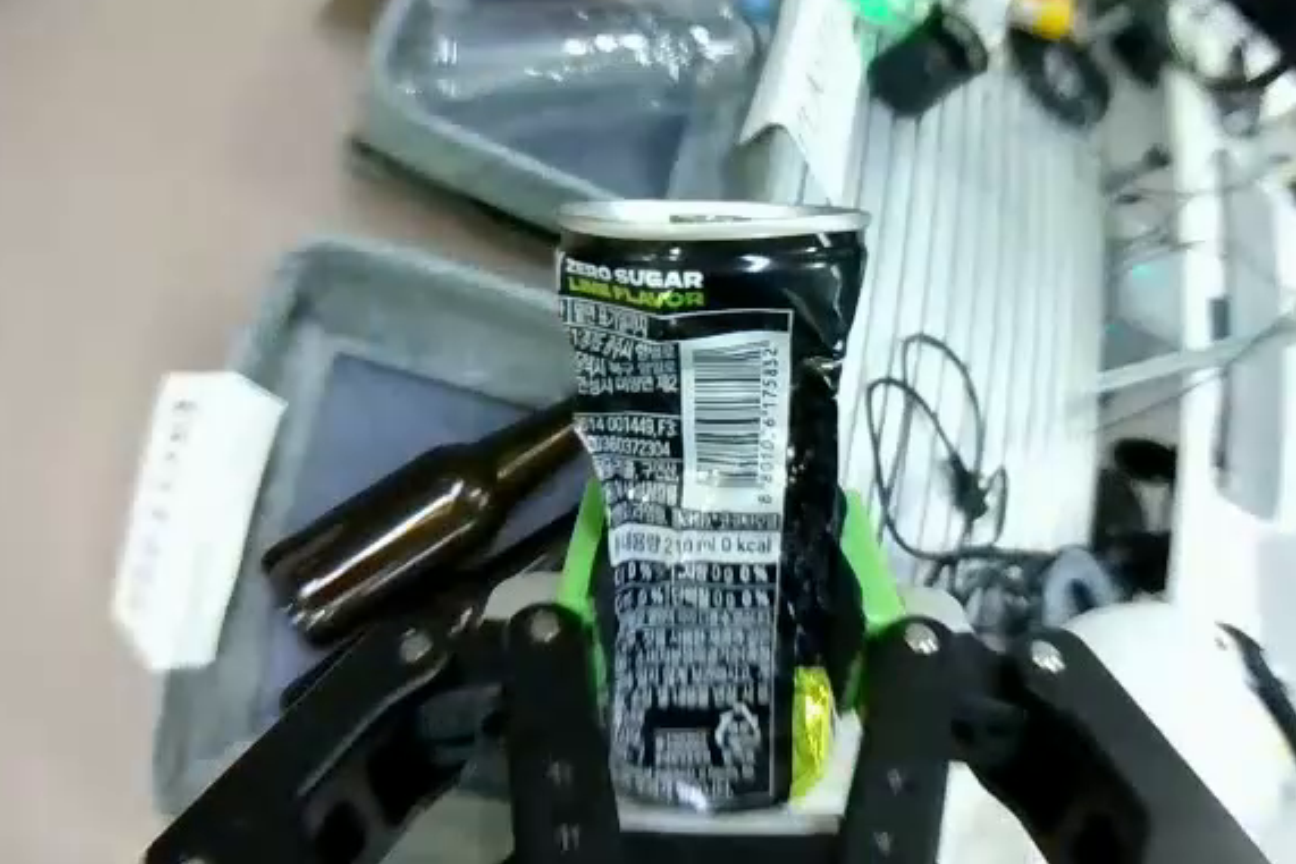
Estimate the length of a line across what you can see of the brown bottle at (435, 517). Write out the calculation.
Actual span: about 4.9 cm
Opposite edges: (404, 467), (459, 555)
Apparent span = sqrt((459 - 404)^2 + (555 - 467)^2) = 104 px
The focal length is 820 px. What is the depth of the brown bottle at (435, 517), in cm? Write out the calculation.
Distance from the camera = focal length * actual span / apparent span = 820 * 4.9 / 104 = 38.6 cm
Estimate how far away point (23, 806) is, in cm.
29.9
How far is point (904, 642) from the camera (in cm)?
10.7
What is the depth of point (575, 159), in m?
0.492
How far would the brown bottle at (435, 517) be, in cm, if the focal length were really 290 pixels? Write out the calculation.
Distance from the camera = focal length * actual span / apparent span = 290 * 4.9 / 104 = 13.7 cm
